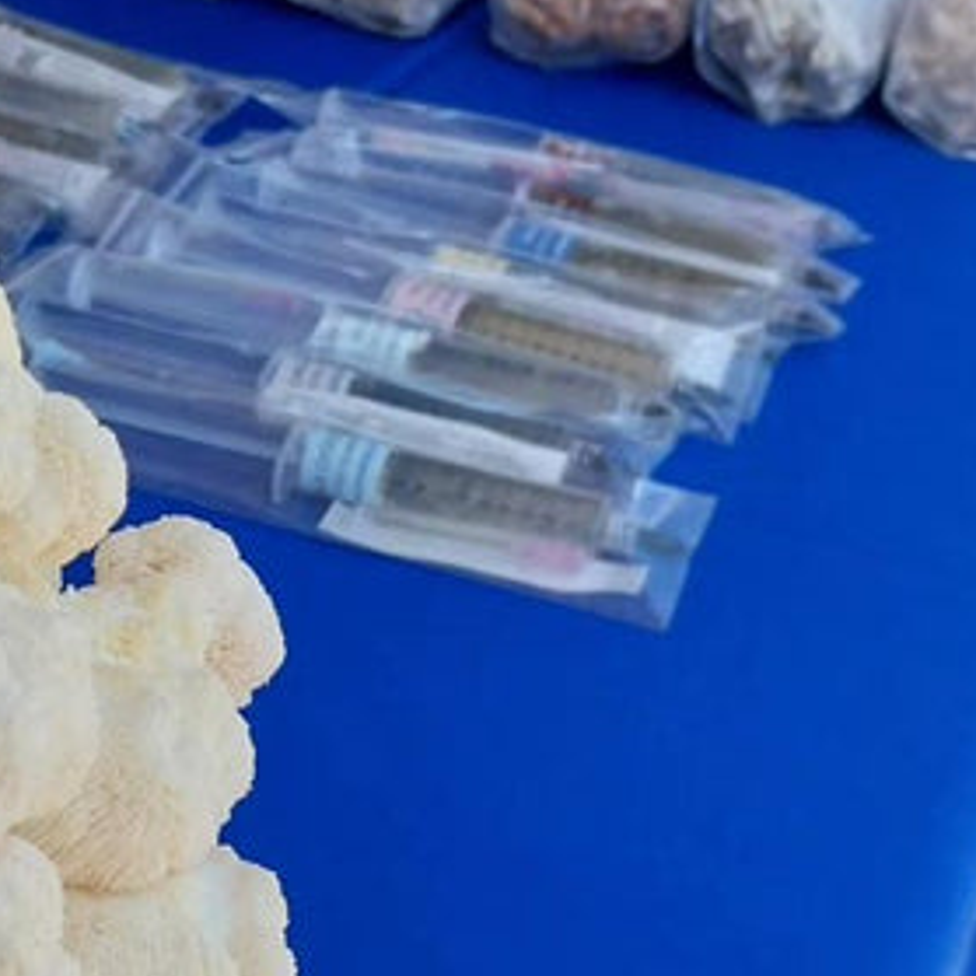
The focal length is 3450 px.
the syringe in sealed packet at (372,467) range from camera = 36.5 inches
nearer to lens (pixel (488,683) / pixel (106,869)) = pixel (106,869)
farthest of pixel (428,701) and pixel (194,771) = pixel (428,701)
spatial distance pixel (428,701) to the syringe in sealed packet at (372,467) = 3.7 inches
